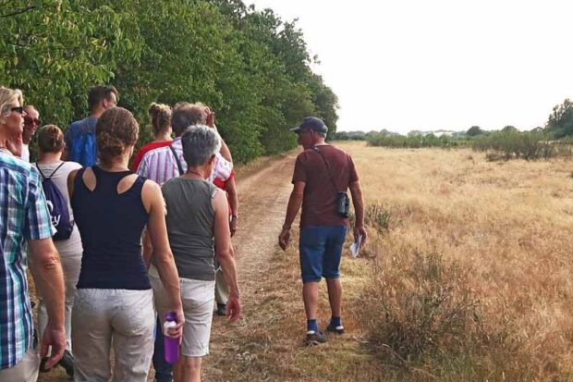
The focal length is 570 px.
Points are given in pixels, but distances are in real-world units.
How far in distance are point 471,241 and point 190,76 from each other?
301 inches

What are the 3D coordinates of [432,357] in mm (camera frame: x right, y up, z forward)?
(1239, -1416, 4807)

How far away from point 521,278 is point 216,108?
13.7m

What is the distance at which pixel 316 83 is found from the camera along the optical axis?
5617 centimetres

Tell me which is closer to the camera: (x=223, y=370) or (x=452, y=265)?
(x=223, y=370)

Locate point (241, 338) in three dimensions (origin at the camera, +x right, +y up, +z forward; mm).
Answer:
(-440, -1452, 5554)

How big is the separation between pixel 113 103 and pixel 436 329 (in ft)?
11.5

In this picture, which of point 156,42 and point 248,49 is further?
point 248,49

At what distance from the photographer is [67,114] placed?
8277mm

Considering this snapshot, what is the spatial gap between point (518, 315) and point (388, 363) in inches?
73.2

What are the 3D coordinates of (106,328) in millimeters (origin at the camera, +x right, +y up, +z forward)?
(-923, -707, 2909)

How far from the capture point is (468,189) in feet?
68.7

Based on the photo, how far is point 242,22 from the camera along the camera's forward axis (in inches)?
1257

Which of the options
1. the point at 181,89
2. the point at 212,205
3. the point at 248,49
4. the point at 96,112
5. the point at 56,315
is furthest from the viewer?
the point at 248,49

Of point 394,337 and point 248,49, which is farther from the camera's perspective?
point 248,49

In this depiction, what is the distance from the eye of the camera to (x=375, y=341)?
5212mm

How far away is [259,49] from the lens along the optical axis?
1193 inches

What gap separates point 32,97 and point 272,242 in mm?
5043

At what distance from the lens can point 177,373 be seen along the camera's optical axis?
11.8 ft

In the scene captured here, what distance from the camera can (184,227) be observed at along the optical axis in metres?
3.46

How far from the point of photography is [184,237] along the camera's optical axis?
346 centimetres

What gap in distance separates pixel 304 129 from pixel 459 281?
3.06 m

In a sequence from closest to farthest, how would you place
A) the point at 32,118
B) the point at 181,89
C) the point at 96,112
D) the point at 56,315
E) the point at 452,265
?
the point at 56,315 → the point at 32,118 → the point at 96,112 → the point at 452,265 → the point at 181,89
